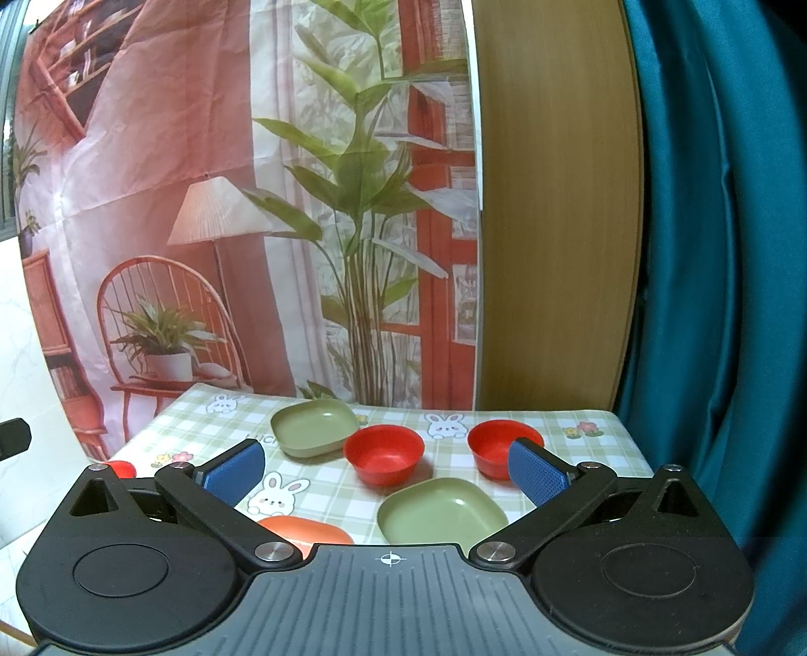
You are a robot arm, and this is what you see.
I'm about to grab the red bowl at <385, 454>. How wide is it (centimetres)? About 11.5 cm, judging by the image.
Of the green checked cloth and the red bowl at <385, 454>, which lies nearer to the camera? Going with the red bowl.
